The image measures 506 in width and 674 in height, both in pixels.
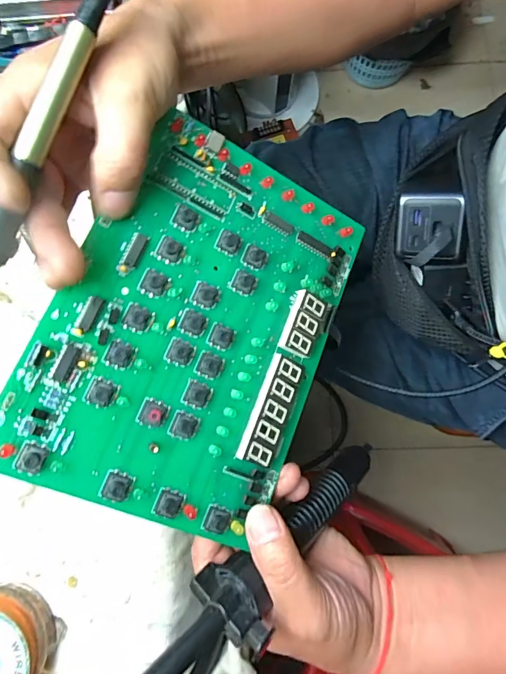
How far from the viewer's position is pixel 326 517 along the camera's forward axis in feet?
0.966

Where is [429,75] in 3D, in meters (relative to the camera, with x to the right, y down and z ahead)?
(0.472, -0.704, 1.043)

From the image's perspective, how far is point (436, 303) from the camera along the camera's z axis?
13.86 inches

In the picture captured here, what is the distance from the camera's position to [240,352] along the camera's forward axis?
9.87 inches

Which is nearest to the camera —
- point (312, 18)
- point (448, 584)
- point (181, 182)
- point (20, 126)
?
point (20, 126)

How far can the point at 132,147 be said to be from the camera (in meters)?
0.189

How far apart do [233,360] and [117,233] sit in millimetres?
100

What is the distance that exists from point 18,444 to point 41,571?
176 millimetres

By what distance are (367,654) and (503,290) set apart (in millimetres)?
252

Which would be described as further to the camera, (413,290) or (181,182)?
(413,290)

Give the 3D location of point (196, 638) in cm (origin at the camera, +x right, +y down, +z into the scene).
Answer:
(-2.9, 14.7, 22.3)

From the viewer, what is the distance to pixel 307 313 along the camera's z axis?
0.853 feet

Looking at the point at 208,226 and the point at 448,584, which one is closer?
the point at 208,226

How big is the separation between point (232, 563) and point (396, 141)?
1.305 ft

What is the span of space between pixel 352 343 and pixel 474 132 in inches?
8.87

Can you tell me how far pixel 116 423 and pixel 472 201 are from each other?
28.3 cm

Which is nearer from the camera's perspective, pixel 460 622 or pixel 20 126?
pixel 20 126

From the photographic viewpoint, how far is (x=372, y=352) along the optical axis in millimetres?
445

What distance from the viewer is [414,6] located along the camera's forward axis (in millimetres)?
280

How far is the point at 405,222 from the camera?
1.042ft

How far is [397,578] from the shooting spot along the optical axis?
0.958 feet

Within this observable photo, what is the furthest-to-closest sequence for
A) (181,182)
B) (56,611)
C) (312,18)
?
(56,611)
(312,18)
(181,182)

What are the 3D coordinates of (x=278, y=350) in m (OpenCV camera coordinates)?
(0.016, 0.006, 0.260)
